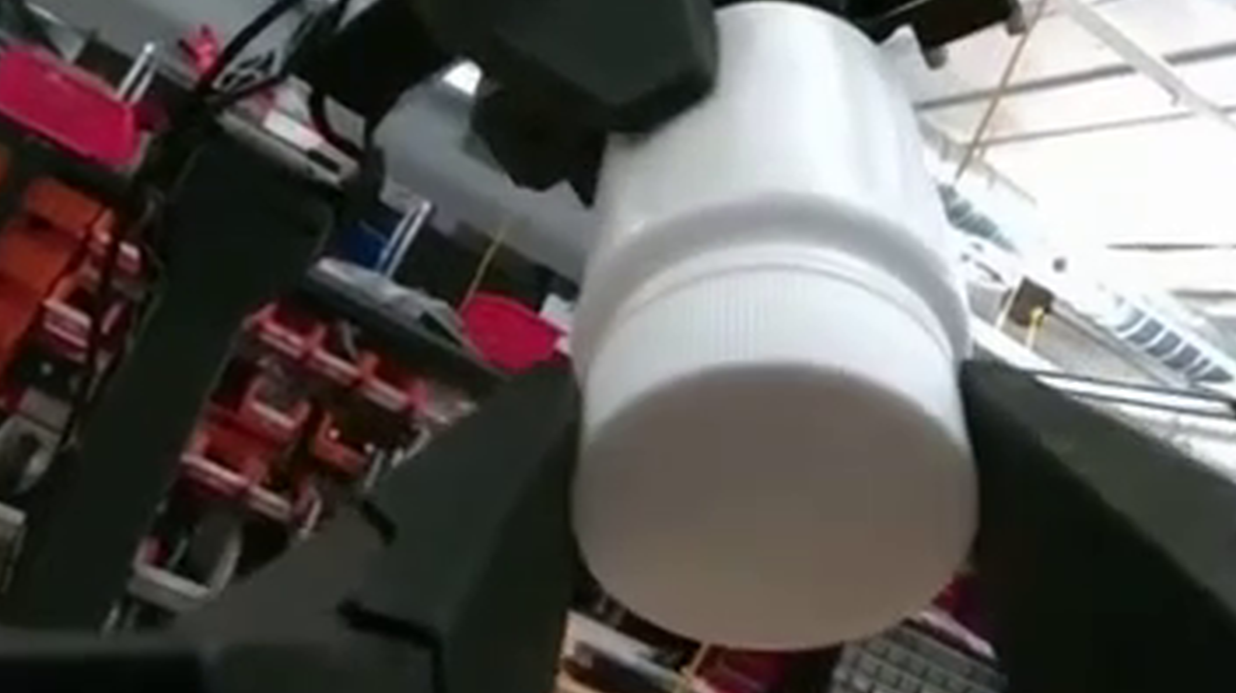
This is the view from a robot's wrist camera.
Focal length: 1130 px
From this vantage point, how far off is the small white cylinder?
about 9.2cm
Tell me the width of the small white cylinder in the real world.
about 3.7cm
